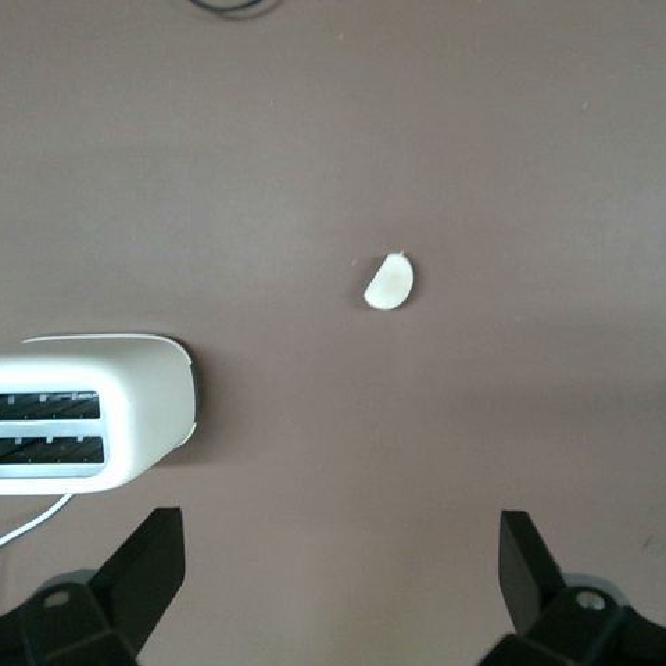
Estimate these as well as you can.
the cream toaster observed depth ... 49.7 cm.
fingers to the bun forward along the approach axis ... 43.4 cm.
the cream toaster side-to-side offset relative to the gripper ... Left: 28.3 cm.
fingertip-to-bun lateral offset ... Right: 2.7 cm.
